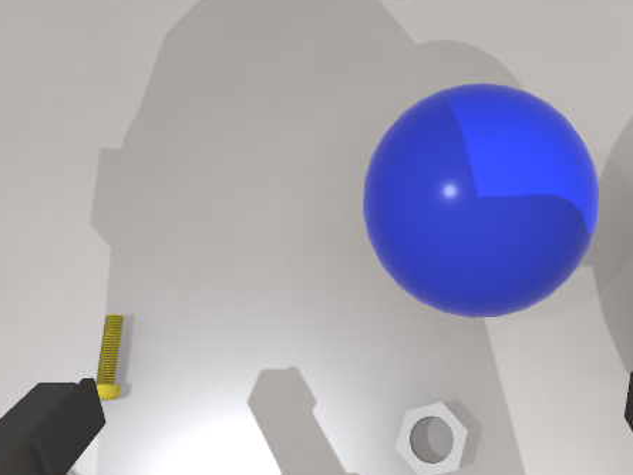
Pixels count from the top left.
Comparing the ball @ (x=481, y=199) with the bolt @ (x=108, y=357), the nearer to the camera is the ball.
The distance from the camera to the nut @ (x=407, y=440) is thirteen centimetres.
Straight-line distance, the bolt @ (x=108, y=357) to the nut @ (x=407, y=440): nine centimetres.
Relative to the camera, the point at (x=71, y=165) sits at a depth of twenty centimetres.
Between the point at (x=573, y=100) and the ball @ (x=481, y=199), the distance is nine centimetres.
